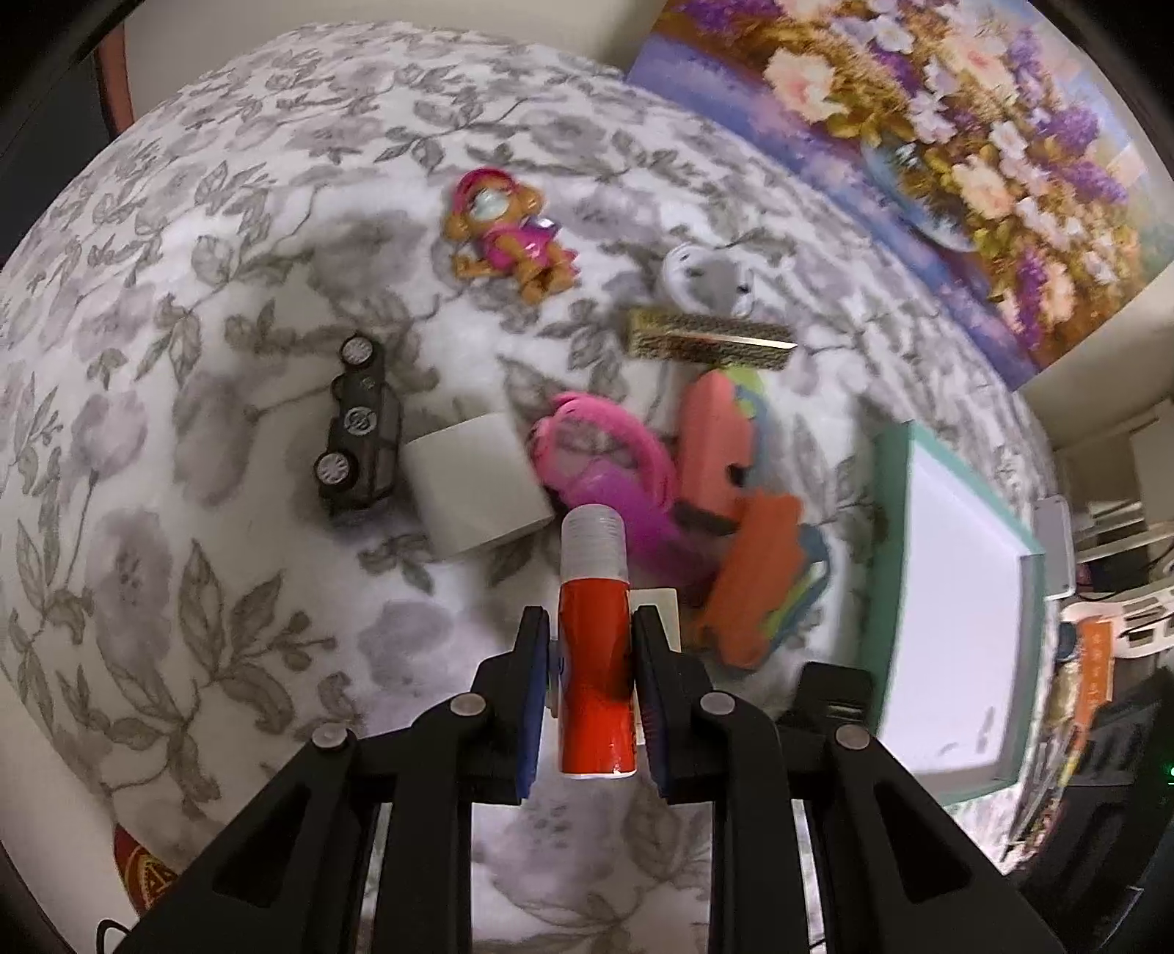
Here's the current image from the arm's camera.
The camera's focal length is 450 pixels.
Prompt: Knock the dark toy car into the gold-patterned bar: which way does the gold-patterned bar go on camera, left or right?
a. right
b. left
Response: a.

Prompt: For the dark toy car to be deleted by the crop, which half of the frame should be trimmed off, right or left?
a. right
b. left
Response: b.

